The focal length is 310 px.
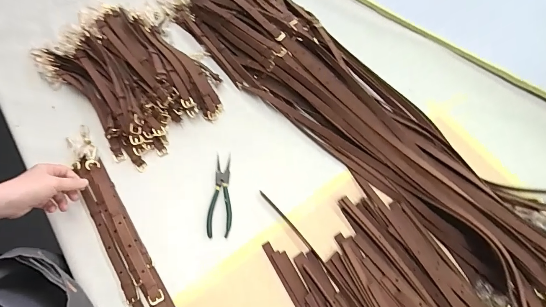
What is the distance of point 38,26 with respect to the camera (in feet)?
2.331

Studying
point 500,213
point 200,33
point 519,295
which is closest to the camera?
point 519,295

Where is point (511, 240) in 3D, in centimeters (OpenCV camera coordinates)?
(40.5, 14.8, 52.1)

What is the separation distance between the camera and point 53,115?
657 mm

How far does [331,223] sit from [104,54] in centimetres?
59.6

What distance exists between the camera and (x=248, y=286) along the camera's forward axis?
0.532 metres

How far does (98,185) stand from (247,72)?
1.279ft

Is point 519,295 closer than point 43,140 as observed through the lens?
Yes

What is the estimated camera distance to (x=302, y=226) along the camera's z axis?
57.8 cm

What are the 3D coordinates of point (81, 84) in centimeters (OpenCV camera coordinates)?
(-42.0, -15.1, 67.2)

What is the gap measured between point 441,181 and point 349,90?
26.0cm

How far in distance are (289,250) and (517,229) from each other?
39.3cm

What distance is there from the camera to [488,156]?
634 millimetres

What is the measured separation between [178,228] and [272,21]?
0.492 metres

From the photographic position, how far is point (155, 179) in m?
0.618

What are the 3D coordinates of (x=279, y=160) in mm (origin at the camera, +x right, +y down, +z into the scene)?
(13, 14, 629)

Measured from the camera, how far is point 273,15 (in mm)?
719

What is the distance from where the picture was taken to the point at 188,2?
75.9 centimetres

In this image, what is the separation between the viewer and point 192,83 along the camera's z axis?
654mm

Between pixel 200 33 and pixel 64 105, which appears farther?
pixel 200 33

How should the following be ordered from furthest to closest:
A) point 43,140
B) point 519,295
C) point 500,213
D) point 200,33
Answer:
1. point 200,33
2. point 43,140
3. point 500,213
4. point 519,295

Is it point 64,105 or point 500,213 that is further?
point 64,105

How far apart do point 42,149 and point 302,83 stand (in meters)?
0.557
